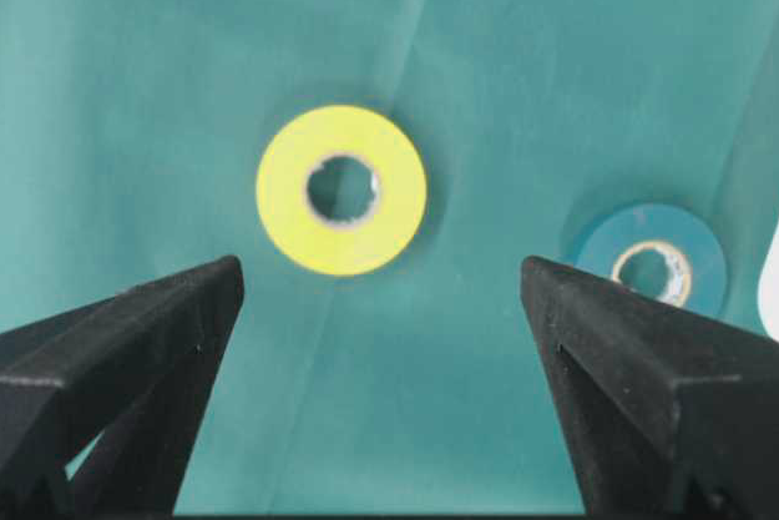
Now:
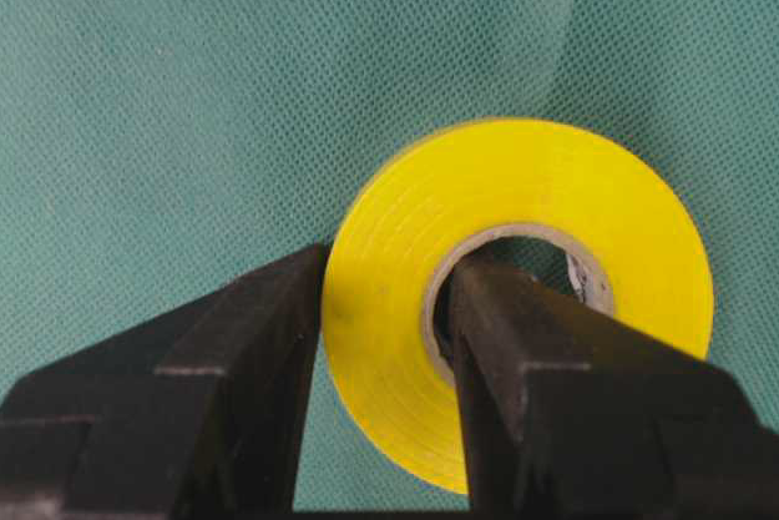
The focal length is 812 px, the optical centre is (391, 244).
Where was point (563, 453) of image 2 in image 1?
on the gripper
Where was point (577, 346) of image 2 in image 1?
on the gripper
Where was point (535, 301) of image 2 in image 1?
on the gripper
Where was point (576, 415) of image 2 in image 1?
on the gripper
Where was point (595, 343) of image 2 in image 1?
on the gripper
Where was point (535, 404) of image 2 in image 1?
on the gripper
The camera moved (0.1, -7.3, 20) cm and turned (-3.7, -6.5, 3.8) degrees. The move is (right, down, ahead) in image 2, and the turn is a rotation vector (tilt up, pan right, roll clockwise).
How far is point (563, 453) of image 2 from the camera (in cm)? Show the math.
Same point in image 1: it moves with the camera, so can't triangulate
Estimated depth ≈ 7.9 cm
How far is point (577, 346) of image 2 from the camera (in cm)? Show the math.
Same point in image 1: it moves with the camera, so can't triangulate
Estimated depth ≈ 9.7 cm
